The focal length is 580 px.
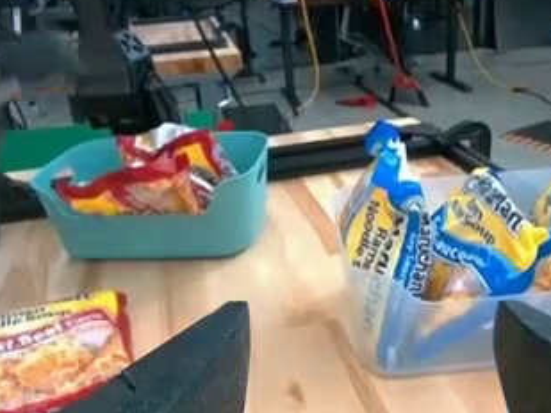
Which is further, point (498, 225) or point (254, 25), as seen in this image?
point (254, 25)

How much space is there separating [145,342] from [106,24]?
33.0 centimetres

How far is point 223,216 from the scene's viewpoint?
50.6 cm

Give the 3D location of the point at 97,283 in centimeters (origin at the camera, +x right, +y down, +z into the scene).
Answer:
(-15.1, 6.7, 51.1)

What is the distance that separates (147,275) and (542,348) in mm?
459

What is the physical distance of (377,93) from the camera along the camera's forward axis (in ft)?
12.318

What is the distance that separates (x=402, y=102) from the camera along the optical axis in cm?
364.1

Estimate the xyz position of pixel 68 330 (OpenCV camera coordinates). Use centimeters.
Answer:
(-12.7, 7.7, 36.9)

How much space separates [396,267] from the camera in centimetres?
34.4

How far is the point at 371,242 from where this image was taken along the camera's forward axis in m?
0.366

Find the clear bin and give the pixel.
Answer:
(446, 339)

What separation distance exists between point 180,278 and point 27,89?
19.9cm

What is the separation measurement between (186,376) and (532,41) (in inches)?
179.64

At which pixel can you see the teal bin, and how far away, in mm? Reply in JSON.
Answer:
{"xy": [150, 193], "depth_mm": 482}

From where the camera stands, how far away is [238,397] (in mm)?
93

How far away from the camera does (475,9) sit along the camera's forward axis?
12.960ft

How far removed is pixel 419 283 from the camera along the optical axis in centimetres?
33.7

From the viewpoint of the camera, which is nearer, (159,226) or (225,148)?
(159,226)

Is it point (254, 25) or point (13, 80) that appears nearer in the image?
point (13, 80)
